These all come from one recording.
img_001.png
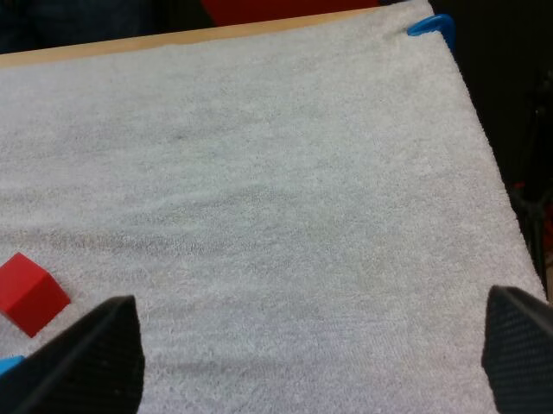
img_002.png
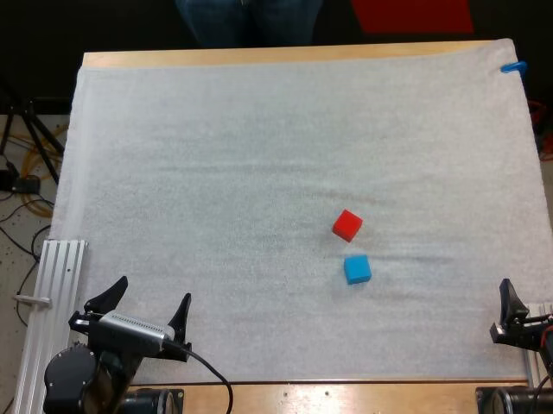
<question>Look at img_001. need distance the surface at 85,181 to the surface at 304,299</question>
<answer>Straight line: 257 mm.</answer>
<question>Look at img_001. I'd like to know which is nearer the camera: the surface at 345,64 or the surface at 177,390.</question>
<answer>The nearer one is the surface at 177,390.</answer>
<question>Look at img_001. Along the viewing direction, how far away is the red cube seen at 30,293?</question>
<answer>383 mm or so.</answer>
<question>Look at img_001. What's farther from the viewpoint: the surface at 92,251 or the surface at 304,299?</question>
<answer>The surface at 92,251 lies farther out.</answer>
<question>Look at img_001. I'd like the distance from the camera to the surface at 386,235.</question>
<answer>About 414 mm from the camera.</answer>
